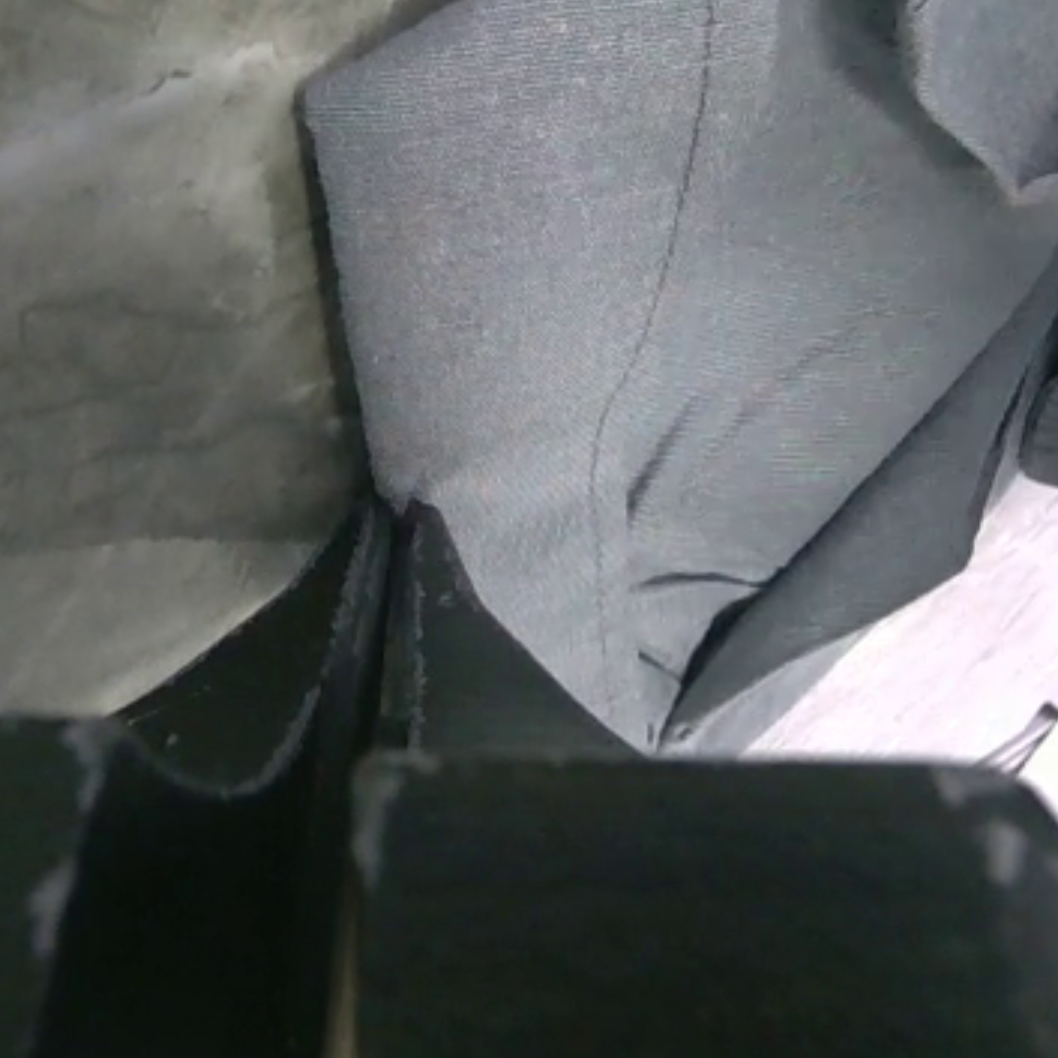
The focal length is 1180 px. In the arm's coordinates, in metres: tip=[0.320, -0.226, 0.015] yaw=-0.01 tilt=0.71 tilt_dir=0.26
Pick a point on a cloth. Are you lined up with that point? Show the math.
Cloth: at (720, 211)
Where the gripper would land, going straight down: (378, 505)
Error right in the image ≈ 0.048 m
Error up in the image ≈ 0.030 m
Image right, in the arm's axes = (cos(yaw), sin(yaw)) = (cos(-0.01), sin(-0.01)) = (1.000, -0.010)
Image up, in the arm's axes = (-sin(yaw), cos(yaw)) = (0.010, 1.000)
Move = error right × image right + error up × image up = 0.048 × (1.000, -0.010) + 0.030 × (0.010, 1.000) = (0.048, 0.030) m
New position = tip + move = (0.320, -0.226) + (0.048, 0.030) = (0.368, -0.196) m
Distance to move = √(0.048² + 0.030²) = 0.057 m
Lined up (within 0.02 m)? 0.057 ≥ 0.02, so no
